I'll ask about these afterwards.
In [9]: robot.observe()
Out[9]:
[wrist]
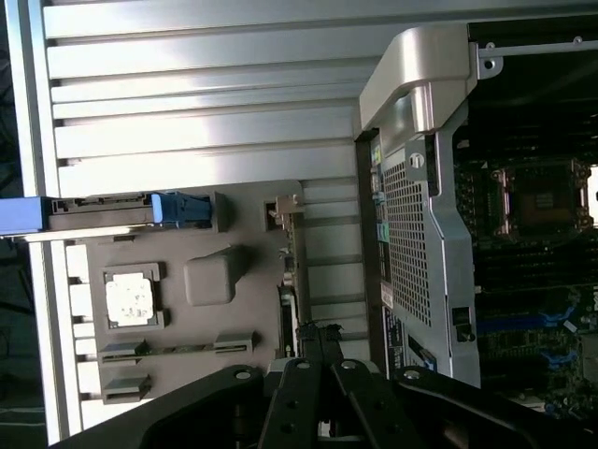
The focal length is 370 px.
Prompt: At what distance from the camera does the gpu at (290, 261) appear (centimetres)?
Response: 29.7 centimeters

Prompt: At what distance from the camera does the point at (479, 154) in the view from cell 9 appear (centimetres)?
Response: 35.2 centimeters

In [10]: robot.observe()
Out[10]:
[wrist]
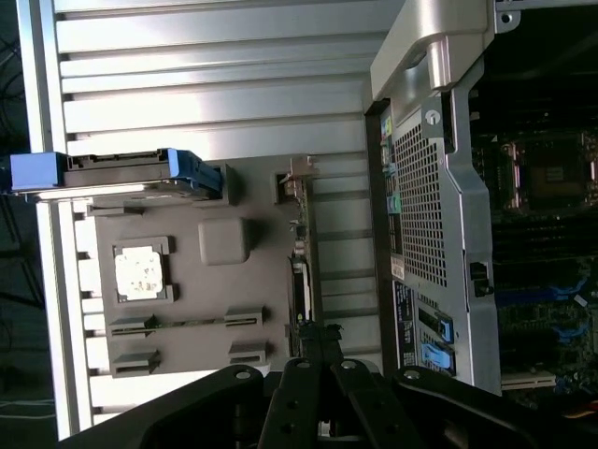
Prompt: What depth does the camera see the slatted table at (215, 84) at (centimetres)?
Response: 36.6 centimeters

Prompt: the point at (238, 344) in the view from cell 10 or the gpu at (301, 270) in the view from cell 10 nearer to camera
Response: the gpu at (301, 270) in the view from cell 10

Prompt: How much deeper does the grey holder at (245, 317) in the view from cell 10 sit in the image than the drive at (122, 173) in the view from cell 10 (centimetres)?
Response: 13.1 centimeters

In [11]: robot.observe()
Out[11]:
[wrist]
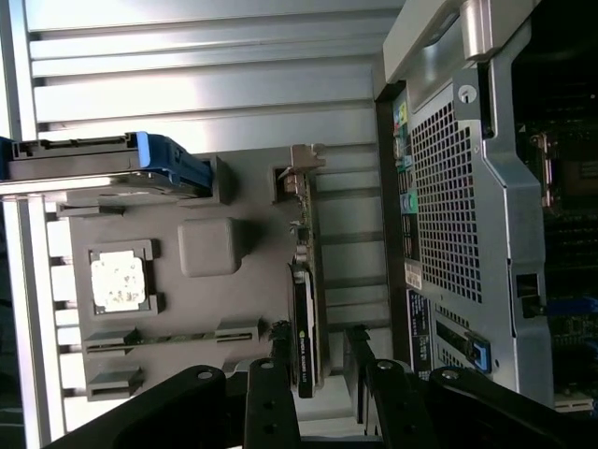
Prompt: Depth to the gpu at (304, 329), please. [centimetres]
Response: 24.9 centimeters

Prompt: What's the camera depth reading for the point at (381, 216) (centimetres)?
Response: 32.7 centimeters

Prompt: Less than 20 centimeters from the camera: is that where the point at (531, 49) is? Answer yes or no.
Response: no

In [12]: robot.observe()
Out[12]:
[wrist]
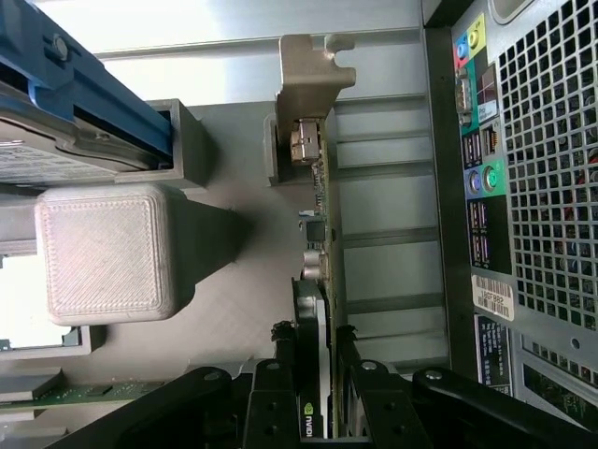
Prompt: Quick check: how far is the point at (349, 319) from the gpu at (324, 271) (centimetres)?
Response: 8.0 centimeters

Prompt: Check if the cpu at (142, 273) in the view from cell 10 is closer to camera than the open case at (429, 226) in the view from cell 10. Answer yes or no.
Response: no

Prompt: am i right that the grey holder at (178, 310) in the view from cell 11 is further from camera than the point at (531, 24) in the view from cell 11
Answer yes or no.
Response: yes

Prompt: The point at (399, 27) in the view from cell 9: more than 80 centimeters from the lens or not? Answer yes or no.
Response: no

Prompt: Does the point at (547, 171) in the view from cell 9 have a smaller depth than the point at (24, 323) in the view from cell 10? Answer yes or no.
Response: yes

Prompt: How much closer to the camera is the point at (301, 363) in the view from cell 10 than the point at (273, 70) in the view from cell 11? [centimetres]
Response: 21.4 centimeters

